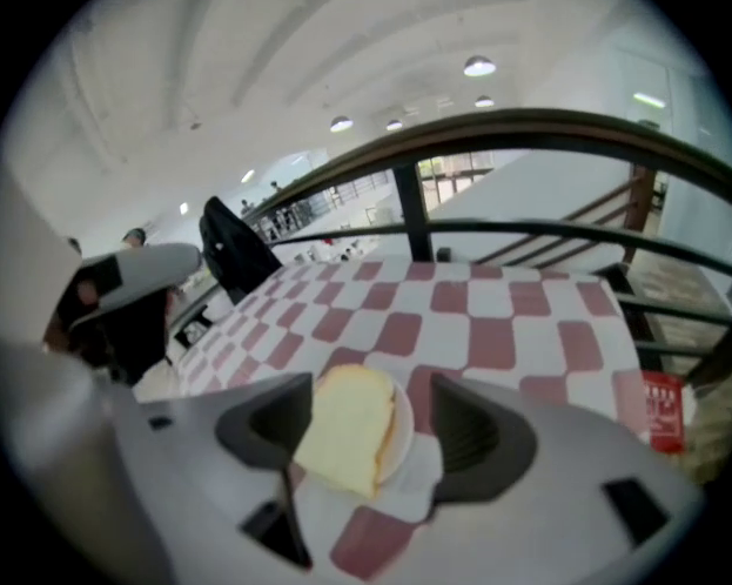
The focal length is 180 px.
Where in the image do you see a small white plate, and how far from the camera (in centimeters)? If something is missing from the image, reply n/a. Answer: <402, 431>, 15.8 centimetres
The spot at <247, 374> to the spot at <521, 384>, how far? (in centimeters) Tell me briefly. Answer: Straight line: 45.7 centimetres.
The spot at <330, 235> from the spot at <518, 244>, distance? (in centimeters) Answer in a sentence. Answer: It's about 157.5 centimetres.
